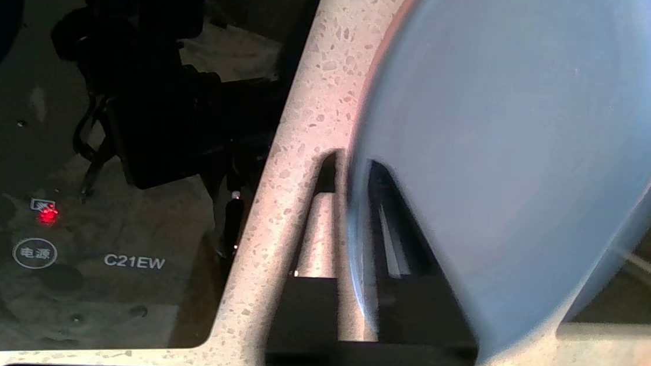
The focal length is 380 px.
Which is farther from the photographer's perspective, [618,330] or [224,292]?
[618,330]

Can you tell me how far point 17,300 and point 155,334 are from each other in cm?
5.2

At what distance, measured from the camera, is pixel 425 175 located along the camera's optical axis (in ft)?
0.538

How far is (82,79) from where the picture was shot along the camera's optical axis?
0.383 ft

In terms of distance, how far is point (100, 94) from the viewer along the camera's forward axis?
120mm

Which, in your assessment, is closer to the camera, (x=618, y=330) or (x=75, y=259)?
(x=75, y=259)

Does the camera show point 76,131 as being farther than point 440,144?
No

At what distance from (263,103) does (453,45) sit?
3.08 inches

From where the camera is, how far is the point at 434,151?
0.163 m

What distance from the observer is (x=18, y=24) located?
10.6 centimetres

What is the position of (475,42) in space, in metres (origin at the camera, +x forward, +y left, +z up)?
(0.153, -0.060, 0.056)

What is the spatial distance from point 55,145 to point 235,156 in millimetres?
60

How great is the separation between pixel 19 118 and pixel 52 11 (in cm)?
3.4

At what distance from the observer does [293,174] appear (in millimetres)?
162

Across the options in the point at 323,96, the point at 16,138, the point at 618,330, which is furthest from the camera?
the point at 618,330

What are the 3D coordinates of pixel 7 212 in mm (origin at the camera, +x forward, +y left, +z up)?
(121, 105, -10)

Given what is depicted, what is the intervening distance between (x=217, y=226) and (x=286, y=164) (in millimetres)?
38

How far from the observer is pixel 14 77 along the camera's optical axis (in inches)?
4.31

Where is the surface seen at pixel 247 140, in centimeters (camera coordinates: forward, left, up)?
(14.8, 3.0, 1.7)

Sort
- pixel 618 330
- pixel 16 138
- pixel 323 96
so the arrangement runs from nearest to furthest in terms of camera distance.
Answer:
pixel 16 138 < pixel 323 96 < pixel 618 330

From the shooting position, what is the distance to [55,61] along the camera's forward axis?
0.368 ft

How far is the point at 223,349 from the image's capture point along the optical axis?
0.181 m

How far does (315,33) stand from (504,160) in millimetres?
104
